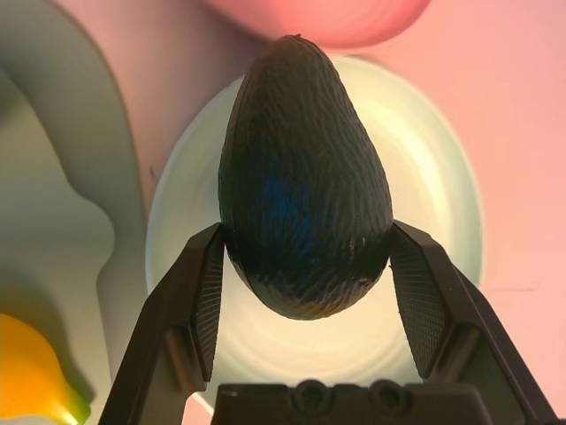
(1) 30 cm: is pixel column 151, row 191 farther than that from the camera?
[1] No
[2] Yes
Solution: [1]
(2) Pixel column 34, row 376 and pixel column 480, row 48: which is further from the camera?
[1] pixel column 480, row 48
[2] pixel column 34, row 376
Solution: [1]
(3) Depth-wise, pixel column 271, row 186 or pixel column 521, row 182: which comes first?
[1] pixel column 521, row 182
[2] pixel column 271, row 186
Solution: [2]
